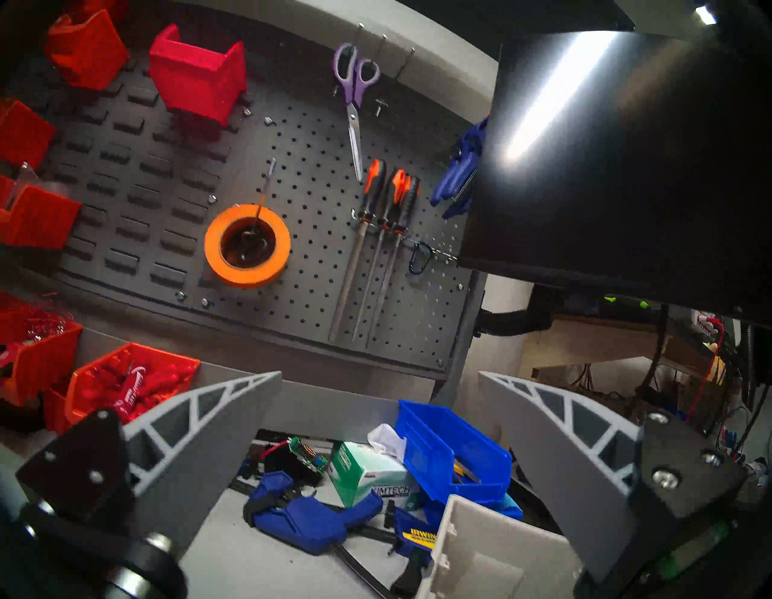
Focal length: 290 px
### Can the hand, opened 20 cm, get around the blue bin at 435,437? Format: JSON
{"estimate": true}

### Depth estimate for the blue bin at 435,437, please. Answer in cm. Format: JSON
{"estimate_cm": 38.0}

